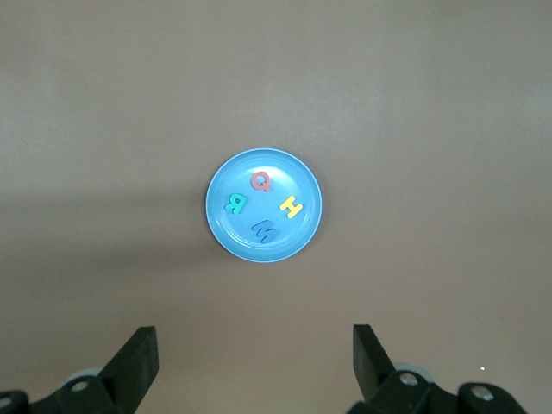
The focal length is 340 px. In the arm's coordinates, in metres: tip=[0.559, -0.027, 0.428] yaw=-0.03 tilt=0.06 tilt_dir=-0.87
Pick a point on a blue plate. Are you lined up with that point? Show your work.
Blue plate: at (263, 206)
Going straight down, the gripper lands at: (259, 203)
Error right in the picture: about 0.007 m
Error up in the picture: about -0.007 m
Picture right, in the arm's axes = (cos(yaw), sin(yaw)) = (cos(-0.03), sin(-0.03)) = (1.000, -0.030)
Picture up, in the arm's axes = (-sin(yaw), cos(yaw)) = (0.030, 1.000)
Move = error right * picture right + error up * picture up = 0.007 * (1.000, -0.030) + (-0.007) * (0.030, 1.000) = (0.007, -0.007) m
New position = tip + move = (0.559, -0.027) + (0.007, -0.007) = (0.566, -0.034) m
Distance to move = sqrt(0.007^2 + (-0.007)^2) = 0.010 m
Lined up (within 0.02 m)? 0.010 < 0.02, so yes
